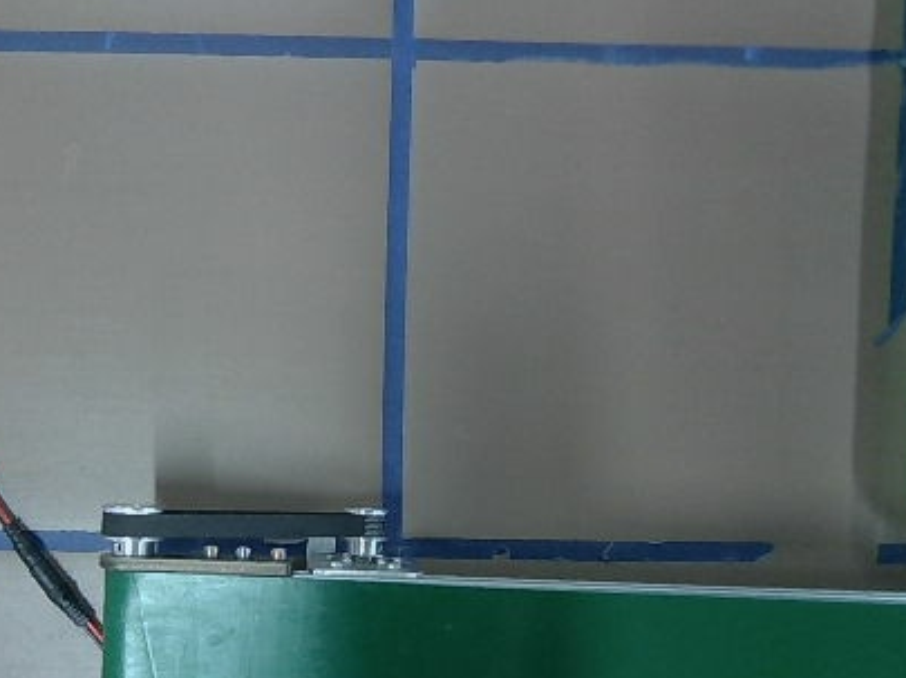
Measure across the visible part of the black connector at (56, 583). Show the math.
Real size ≈ 6.3 cm
Endpoints: (9, 524), (90, 625)
Size in pixels = √((90 − 9)² + (625 − 524)²) = 129 px
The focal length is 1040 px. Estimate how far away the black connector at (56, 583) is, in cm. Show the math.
Distance = focal length × real size ÷ size in pixels = 1040 × 6.3 ÷ 129 = 50.8 cm
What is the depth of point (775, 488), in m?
0.505
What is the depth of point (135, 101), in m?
0.496
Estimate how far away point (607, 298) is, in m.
0.501
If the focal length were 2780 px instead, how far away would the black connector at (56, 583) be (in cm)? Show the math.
Distance = focal length × real size ÷ size in pixels = 2780 × 6.3 ÷ 129 = 135.8 cm
